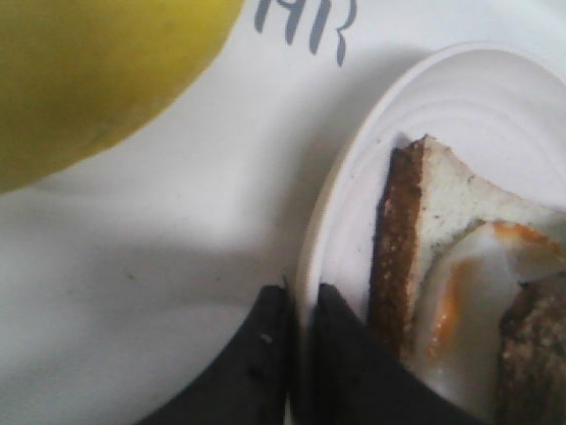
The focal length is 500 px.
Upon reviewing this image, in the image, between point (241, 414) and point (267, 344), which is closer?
point (241, 414)

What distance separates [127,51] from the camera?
7.8cm

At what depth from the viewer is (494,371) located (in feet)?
0.48

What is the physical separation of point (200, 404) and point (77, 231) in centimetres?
6.5

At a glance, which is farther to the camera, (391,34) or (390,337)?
(391,34)

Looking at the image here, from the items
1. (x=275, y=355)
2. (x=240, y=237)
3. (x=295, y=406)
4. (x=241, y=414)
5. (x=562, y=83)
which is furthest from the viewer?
(x=562, y=83)

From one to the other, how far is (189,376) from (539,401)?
0.312 feet

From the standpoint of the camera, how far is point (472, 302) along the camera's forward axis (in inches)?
5.90

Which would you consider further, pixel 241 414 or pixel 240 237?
pixel 240 237

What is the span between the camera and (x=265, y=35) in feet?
0.53

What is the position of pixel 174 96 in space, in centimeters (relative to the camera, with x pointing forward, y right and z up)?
(9.6, -2.1, 2.2)

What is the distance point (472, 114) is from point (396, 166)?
0.153ft

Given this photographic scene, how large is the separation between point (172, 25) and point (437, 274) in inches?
4.22

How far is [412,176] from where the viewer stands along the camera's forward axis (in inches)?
6.16

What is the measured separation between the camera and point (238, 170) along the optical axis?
149 mm

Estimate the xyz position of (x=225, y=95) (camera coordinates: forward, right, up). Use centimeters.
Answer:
(14.9, -1.7, 3.5)

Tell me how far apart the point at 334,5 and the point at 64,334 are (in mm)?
142

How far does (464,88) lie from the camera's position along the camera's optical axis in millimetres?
178

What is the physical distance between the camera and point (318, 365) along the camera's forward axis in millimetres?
101

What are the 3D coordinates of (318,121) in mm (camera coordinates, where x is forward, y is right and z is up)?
(171, 12, 31)

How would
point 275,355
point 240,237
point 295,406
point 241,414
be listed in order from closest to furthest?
point 241,414 < point 275,355 < point 295,406 < point 240,237

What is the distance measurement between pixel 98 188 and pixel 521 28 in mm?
246

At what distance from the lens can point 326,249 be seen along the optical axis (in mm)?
149
